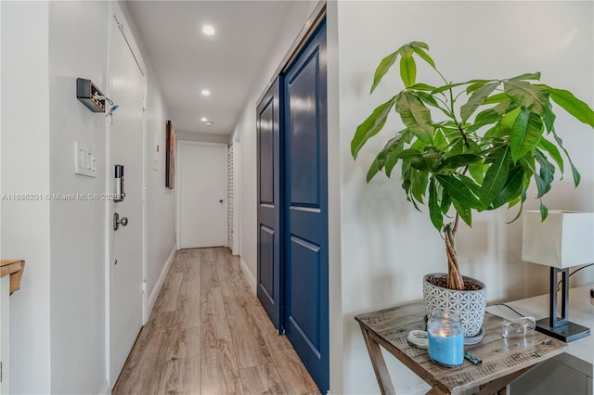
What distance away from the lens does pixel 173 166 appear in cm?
389

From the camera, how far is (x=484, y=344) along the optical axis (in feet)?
2.96

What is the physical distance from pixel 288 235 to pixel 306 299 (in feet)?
1.64

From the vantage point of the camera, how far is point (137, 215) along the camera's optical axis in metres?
1.99

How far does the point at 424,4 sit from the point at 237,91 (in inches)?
94.6

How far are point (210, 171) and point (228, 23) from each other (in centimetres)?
369

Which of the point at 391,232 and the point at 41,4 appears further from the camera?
the point at 391,232

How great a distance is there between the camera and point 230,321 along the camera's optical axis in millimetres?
2258

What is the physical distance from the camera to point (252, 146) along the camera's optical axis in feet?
9.79

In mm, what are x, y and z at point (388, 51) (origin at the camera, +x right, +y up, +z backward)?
(439, 703, -1253)

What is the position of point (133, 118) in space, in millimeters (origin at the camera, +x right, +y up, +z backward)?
(-1164, 564, -1853)

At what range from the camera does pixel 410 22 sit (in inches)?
51.3

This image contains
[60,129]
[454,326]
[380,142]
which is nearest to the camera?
[454,326]

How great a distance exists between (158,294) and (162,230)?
0.84m

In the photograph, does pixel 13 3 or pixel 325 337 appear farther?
pixel 325 337

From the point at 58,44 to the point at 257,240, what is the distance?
2.10 metres

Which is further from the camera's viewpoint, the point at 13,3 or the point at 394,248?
the point at 394,248

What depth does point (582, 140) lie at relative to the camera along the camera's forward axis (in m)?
1.78

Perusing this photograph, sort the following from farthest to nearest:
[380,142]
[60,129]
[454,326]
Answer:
[380,142] > [60,129] > [454,326]

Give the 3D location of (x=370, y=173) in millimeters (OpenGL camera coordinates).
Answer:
(305, 98, -1076)

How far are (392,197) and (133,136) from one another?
177cm

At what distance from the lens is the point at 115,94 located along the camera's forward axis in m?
1.50

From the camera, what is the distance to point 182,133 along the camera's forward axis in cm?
510
